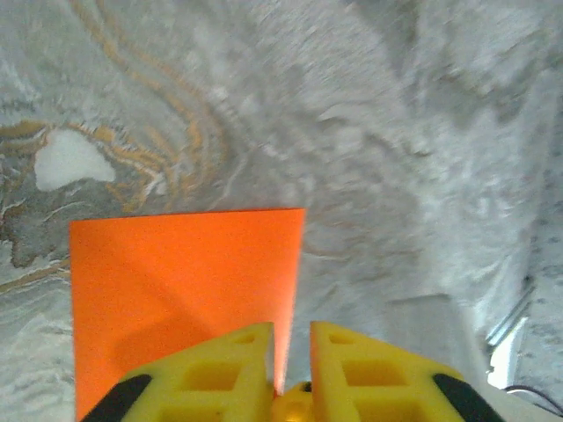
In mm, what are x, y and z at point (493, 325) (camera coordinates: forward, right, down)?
(477, 290, 159)

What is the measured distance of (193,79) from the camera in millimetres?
125

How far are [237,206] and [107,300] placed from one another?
0.199ft

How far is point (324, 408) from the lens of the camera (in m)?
0.064

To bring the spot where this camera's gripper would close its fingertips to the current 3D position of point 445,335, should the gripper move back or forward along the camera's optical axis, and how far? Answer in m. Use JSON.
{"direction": "forward", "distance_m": 0.022}

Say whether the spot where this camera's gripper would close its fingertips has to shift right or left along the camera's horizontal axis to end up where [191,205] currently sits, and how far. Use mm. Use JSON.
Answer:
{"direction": "left", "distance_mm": 38}

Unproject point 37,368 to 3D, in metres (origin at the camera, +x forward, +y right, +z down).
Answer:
(0.109, -0.080, 0.050)

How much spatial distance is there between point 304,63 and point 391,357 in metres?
0.131

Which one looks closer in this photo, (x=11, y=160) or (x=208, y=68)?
(x=11, y=160)

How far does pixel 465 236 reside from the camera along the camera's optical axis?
13.19 inches

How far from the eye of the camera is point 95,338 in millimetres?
119

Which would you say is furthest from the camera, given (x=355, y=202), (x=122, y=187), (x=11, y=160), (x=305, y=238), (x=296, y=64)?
(x=355, y=202)

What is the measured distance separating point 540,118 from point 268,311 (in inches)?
17.44

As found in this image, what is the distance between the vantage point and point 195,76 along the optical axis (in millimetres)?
125

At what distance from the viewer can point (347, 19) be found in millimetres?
169

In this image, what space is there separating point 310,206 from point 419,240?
5.16 inches

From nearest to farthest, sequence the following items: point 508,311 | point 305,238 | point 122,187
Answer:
1. point 122,187
2. point 305,238
3. point 508,311

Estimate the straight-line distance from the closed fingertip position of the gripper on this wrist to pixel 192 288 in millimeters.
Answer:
62

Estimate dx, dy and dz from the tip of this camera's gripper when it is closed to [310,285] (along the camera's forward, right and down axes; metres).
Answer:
(0.099, 0.012, 0.006)

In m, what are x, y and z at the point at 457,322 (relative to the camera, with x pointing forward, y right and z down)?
(0.118, 0.059, 0.038)

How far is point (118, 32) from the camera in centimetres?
10.5

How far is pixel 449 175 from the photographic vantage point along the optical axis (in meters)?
0.283

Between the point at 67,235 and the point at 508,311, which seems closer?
the point at 67,235

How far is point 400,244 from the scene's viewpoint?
251mm

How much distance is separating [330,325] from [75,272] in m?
0.083

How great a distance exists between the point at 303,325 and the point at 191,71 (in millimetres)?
143

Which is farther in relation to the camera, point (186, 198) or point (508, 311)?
point (508, 311)
